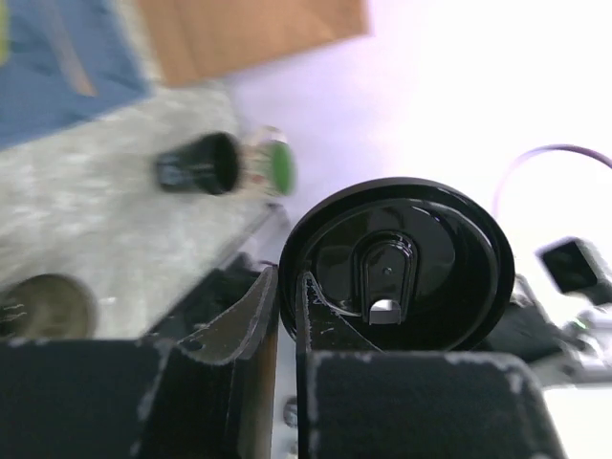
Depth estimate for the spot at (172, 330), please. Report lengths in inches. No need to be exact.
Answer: 23 in
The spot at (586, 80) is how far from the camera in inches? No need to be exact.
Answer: 22 in
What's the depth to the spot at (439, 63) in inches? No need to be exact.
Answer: 25 in
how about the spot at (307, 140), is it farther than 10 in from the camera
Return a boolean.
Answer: true
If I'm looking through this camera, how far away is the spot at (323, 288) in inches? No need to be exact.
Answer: 6 in
